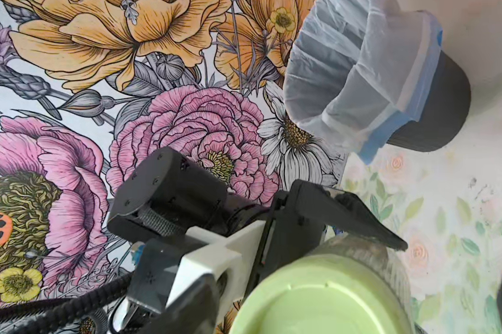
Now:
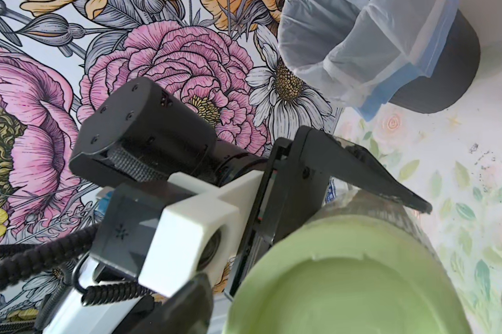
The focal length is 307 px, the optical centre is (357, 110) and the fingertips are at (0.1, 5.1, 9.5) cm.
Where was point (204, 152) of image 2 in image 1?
[216, 206]
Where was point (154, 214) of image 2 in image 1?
[175, 262]
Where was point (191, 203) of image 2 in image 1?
[204, 252]
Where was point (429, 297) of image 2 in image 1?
[375, 314]
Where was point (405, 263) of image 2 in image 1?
[358, 289]
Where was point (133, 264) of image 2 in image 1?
[159, 303]
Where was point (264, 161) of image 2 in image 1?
[266, 212]
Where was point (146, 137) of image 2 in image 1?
[169, 198]
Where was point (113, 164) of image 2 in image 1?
[142, 222]
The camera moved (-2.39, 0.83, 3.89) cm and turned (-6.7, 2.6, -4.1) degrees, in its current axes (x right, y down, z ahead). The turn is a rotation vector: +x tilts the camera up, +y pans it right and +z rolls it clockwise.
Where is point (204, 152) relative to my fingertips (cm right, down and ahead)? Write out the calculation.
Same point in image 1: (216, 206)
Lens distortion: small
Without the rotation = (216, 206) rotated by (6.7, -2.6, 4.1) degrees = (198, 159)
Parallax in y = 159 − 152 = 7 px, too small to triangulate
Depth by eye ≈ 22.2 cm
Right of the camera ≈ -11.1 cm
Down from the camera ≈ 2.8 cm
Offset = (right, down, depth) − fingertips = (-11.1, 2.8, 22.2) − (0.1, 5.1, 9.5) = (-11.2, -2.3, 12.7) cm
Between the fingers? no
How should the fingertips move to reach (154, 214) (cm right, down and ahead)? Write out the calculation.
Same point in image 1: (175, 262)
Lens distortion: small
Without the rotation = (175, 262) rotated by (6.7, -2.6, 4.1) degrees = (156, 210)
Parallax in y = 210 − 214 = -4 px, too small to triangulate
Depth by eye ≈ 12.4 cm
Right of the camera ≈ -8.2 cm
Down from the camera ≈ 3.9 cm
Offset = (right, down, depth) − fingertips = (-8.2, 3.9, 12.4) − (0.1, 5.1, 9.5) = (-8.3, -1.2, 2.9) cm
Between the fingers? no
